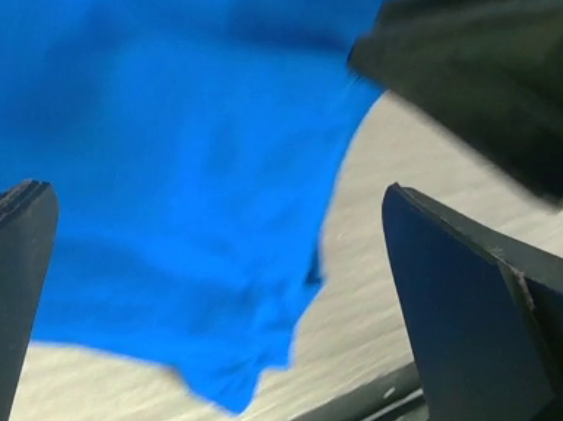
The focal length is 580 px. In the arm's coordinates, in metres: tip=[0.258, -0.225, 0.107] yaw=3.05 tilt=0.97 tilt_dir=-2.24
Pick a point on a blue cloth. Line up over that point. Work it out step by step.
Blue cloth: at (120, 12)
Spot straight below the gripper: (82, 159)
Error right in the picture ≈ 0.015 m
Error up in the picture ≈ 0.054 m
Picture right, in the arm's axes = (cos(yaw), sin(yaw)) = (cos(3.05), sin(3.05)) = (-0.996, 0.091)
Picture up, in the arm's axes = (-sin(yaw), cos(yaw)) = (-0.091, -0.996)
Move = error right × picture right + error up × picture up = 0.015 × (-0.996, 0.091) + 0.054 × (-0.091, -0.996) = (-0.020, -0.052) m
New position = tip + move = (0.258, -0.225) + (-0.020, -0.052) = (0.238, -0.277) m
Distance to move = √((-0.020)² + (-0.052)²) = 0.056 m
Lined up to begin with (within 0.02 m)? 0.056 ≥ 0.02, so no
